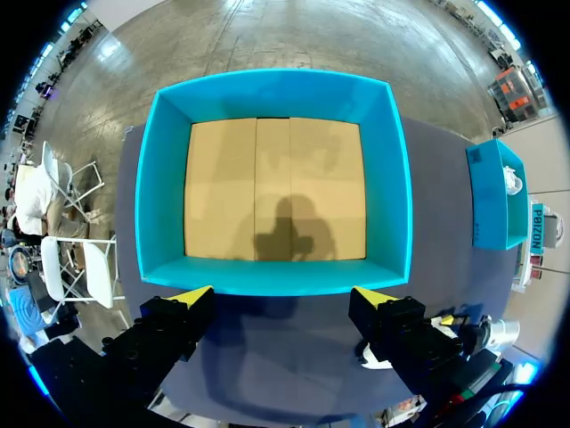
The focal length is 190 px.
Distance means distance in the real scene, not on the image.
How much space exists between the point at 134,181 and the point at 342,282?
1.580 ft

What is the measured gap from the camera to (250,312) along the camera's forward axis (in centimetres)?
34.3

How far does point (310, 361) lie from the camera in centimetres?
34.4

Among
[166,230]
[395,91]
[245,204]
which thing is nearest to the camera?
[166,230]

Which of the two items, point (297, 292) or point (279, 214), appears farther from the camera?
point (279, 214)

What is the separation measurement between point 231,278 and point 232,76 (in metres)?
0.289

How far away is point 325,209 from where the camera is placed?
1.117 feet

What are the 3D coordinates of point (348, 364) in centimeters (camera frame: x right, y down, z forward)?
(16.3, 36.3, 34.5)

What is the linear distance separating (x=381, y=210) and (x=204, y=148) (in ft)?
1.146

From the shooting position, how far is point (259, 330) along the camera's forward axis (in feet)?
1.127

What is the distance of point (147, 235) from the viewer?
0.222 meters

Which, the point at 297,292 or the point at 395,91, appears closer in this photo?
the point at 297,292

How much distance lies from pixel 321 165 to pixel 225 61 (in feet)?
5.124

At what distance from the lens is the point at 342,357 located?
1.131 ft

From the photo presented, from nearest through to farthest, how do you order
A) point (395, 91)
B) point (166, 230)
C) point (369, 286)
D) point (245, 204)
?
point (369, 286)
point (166, 230)
point (245, 204)
point (395, 91)

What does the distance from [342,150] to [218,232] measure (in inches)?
11.27

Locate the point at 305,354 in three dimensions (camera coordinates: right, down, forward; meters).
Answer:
(0.051, 0.307, 0.344)

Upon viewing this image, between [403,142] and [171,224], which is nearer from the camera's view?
[403,142]

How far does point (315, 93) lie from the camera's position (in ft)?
0.843

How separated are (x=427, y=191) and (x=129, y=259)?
2.431 ft

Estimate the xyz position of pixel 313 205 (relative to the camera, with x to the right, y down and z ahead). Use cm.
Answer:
(5.6, -2.4, 34.0)

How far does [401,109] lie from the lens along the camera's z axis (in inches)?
43.74

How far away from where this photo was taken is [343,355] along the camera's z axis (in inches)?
13.58
